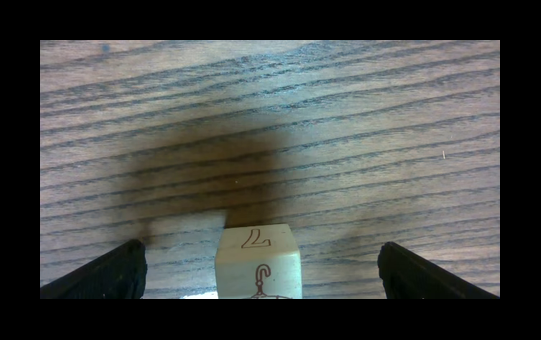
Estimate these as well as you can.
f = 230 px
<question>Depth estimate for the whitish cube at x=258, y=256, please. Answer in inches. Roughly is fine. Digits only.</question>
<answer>3</answer>
